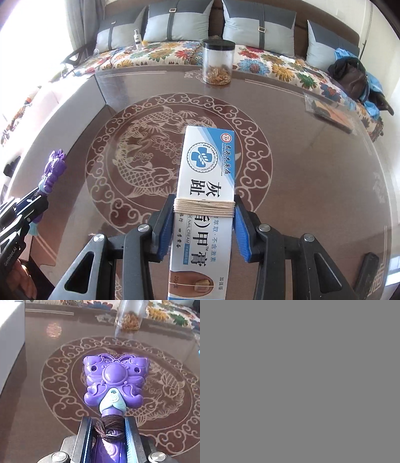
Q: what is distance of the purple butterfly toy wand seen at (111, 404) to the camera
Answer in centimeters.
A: I'd say 12.4 centimetres.
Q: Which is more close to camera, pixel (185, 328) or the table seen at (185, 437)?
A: The table seen at (185, 437), it seems.
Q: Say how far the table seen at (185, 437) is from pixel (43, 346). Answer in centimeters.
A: My estimate is 33.7 centimetres.
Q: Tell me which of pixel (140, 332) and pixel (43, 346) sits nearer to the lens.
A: Closer: pixel (43, 346)
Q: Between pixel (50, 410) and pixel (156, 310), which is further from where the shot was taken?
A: I think pixel (156, 310).
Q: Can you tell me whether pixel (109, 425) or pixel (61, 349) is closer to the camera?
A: Pixel (109, 425) is closest.
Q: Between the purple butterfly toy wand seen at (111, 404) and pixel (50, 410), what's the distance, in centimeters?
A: The distance is about 17.0 centimetres.
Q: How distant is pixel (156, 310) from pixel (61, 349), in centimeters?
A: Looks like 82.5 centimetres.
